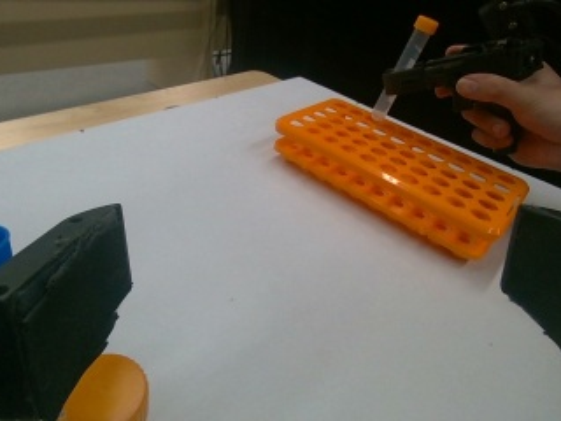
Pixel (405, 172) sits 36.2 centimeters from the camera.
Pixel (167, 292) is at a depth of 26.9 centimeters.
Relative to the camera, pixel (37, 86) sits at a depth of 190.5 centimeters.
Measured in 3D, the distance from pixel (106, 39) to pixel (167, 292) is 156.7 centimeters.
